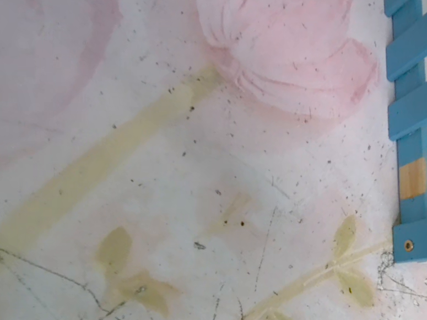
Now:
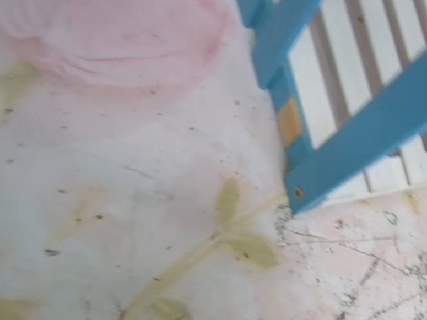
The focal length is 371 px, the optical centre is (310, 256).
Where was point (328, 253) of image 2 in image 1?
[415, 306]
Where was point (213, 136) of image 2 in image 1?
[345, 173]
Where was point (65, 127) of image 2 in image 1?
[232, 135]
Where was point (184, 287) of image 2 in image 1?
[296, 307]
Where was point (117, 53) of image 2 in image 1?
[285, 79]
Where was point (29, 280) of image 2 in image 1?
[177, 266]
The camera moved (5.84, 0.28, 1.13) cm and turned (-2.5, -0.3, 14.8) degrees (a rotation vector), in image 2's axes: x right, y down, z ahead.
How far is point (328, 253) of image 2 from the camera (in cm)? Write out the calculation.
Match in image 1: (415, 306)
Lens distortion: small
Without the rotation = (415, 306) rotated by (2.5, 0.3, -14.8) degrees = (424, 261)
Shift in x = 424 - 328 = 96 px
Pixels from centre = 424 - 310 = 114 px
Depth = (focal length × move right - pixels from centre × move ahead) / shift = (371 × 5.84 - 114 × 1.13) / 96 = (2166.64 - 128.82) / 96 = 2037.82 / 96 = 21.2 cm
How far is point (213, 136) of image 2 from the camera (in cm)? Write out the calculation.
Match in image 1: (345, 173)
Lens distortion: small, but non-square pixels can throw off triangulation
Estimated depth ≈ 19.4 cm
